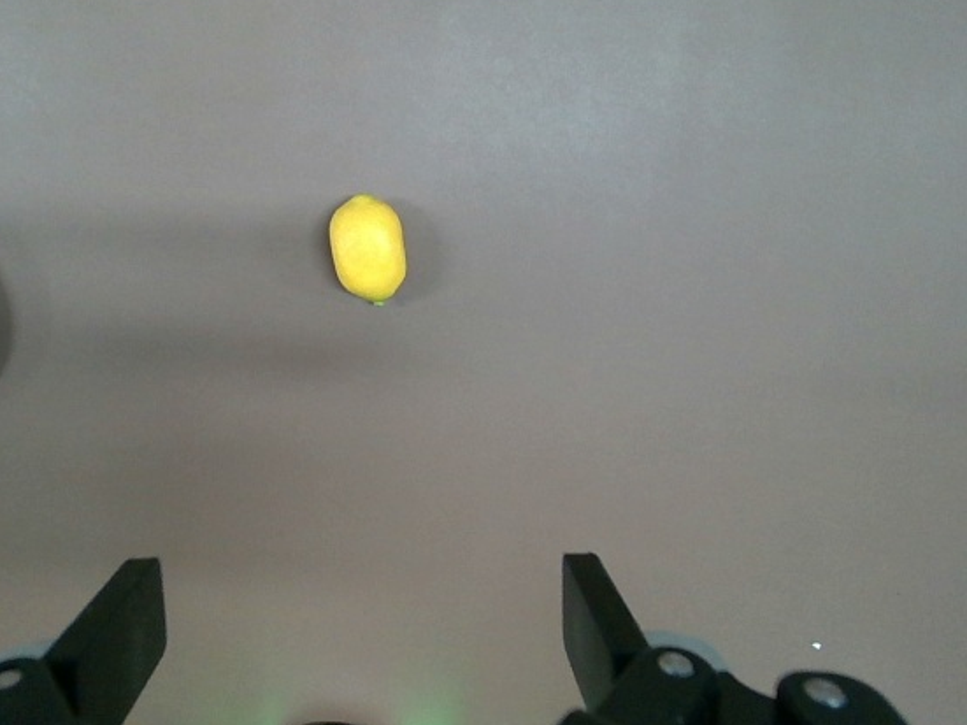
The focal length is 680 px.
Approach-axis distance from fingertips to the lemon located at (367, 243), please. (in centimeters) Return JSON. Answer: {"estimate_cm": 37.5}
